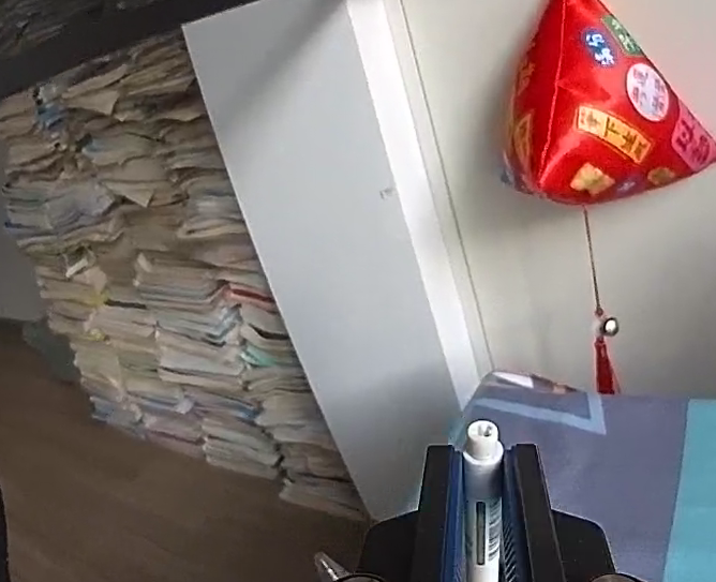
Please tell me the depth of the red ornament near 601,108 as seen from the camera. 44.6cm
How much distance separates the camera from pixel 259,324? 106.9cm
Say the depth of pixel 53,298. 147.1cm
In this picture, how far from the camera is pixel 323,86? 63.5cm
